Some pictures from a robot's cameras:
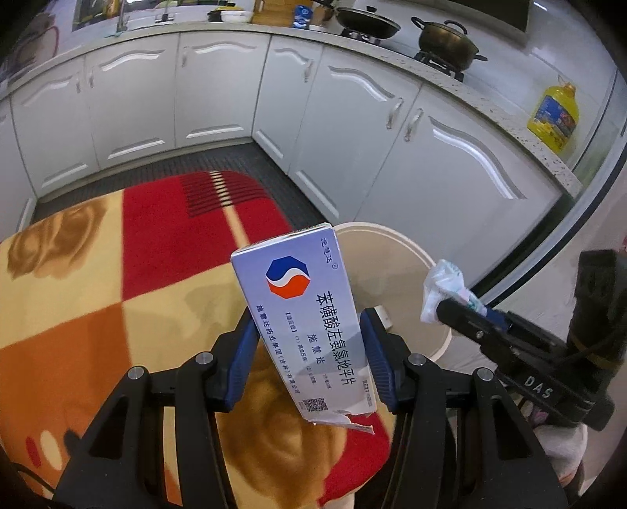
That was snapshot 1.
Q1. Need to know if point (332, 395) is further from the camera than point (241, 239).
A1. Nope.

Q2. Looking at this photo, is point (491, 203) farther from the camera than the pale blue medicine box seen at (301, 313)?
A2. Yep.

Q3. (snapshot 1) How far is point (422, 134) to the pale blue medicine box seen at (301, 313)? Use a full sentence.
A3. Going straight from point (422, 134) to the pale blue medicine box seen at (301, 313) covers 0.629 m.

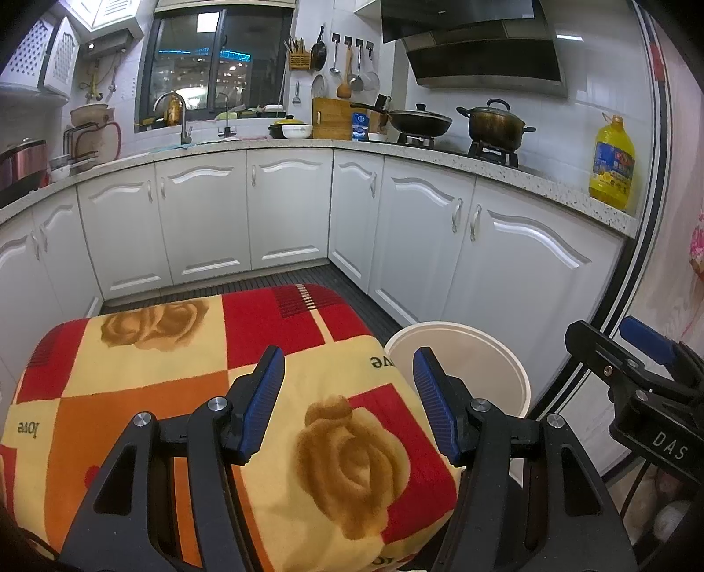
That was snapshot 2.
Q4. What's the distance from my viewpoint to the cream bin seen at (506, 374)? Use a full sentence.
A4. The distance from the camera to the cream bin seen at (506, 374) is 0.425 m.

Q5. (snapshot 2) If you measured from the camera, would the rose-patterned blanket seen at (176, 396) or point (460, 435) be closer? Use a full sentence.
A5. Out of the rose-patterned blanket seen at (176, 396) and point (460, 435), closest to the camera is point (460, 435).

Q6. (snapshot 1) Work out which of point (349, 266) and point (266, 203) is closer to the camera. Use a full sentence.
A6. When point (349, 266) and point (266, 203) are compared by distance to the camera, the closer is point (266, 203).

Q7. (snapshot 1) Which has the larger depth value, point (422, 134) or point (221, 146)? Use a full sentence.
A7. For point (422, 134) versus point (221, 146), the deeper object is point (221, 146).

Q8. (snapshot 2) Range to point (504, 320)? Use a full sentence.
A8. From the lens, point (504, 320) is about 0.663 m away.

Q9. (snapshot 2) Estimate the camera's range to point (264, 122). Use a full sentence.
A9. The range from the camera to point (264, 122) is 1.474 m.

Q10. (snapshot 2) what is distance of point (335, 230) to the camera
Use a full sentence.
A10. Point (335, 230) is at a depth of 1.484 m.

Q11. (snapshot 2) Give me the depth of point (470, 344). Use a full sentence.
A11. The camera is separated from point (470, 344) by 0.491 m.

